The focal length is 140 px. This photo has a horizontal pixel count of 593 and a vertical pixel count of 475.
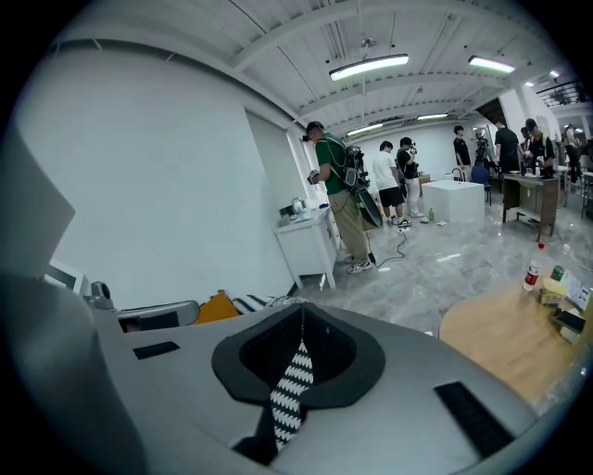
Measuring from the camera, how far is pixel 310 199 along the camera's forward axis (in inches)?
117.39

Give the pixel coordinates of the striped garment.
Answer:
(289, 391)

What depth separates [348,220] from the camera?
1.406m

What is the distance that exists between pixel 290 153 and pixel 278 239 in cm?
213.4

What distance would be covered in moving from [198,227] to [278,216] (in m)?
0.931

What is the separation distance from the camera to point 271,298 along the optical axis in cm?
72.8

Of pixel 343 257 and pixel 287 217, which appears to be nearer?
pixel 287 217

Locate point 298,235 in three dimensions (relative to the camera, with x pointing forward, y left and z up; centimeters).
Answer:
(139.0, 4.8, 3.0)

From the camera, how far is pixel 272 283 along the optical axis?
131.1 centimetres

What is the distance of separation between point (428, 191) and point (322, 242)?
263.3cm

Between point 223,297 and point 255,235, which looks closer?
point 223,297

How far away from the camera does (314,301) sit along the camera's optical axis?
4.480 feet

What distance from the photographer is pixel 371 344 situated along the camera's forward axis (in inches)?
2.08

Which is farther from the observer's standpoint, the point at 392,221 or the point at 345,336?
the point at 392,221

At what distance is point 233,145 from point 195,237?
0.957 meters

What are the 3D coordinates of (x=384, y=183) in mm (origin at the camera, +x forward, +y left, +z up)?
(2198, -1426, 976)

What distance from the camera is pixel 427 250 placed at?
4.571ft

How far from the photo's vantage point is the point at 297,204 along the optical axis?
5.870ft
